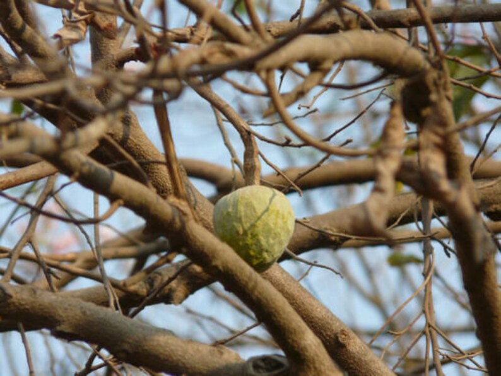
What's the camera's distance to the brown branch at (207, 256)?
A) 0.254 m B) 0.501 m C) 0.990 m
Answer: C) 0.990 m
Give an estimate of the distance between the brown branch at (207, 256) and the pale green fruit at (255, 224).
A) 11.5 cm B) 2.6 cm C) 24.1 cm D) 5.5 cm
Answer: A) 11.5 cm
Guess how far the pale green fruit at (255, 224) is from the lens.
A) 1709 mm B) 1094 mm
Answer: B) 1094 mm
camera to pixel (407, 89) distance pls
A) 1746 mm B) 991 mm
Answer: B) 991 mm
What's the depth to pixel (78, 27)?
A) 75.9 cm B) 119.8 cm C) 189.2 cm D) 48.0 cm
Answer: B) 119.8 cm
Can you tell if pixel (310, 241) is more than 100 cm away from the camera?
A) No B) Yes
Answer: B) Yes
